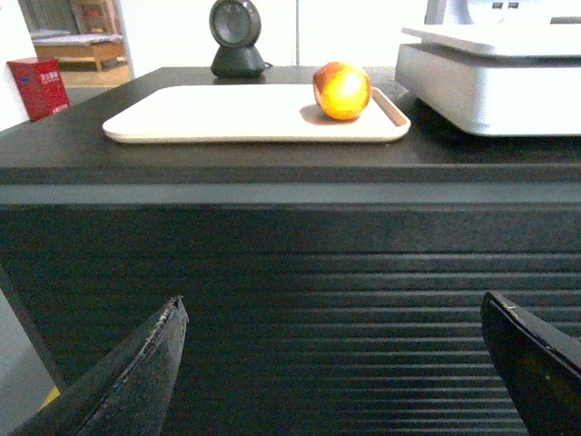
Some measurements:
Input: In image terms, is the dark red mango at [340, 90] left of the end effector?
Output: No
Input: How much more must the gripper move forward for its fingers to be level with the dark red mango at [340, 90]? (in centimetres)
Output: 32.6 cm
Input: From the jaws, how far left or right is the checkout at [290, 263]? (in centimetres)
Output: Left by 1.6 cm
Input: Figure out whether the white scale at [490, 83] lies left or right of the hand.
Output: Right
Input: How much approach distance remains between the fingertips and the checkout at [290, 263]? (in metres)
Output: 0.203 m
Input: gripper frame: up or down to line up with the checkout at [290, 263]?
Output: Down
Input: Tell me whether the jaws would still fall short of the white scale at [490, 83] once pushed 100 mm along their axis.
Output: Yes
